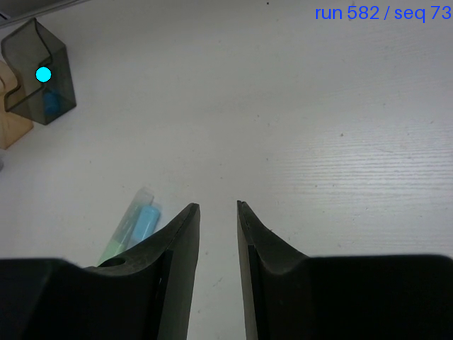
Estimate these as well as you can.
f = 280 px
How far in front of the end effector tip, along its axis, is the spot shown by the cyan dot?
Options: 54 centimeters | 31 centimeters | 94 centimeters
31 centimeters
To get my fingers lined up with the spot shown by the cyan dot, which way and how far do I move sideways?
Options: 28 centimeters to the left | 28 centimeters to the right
28 centimeters to the left
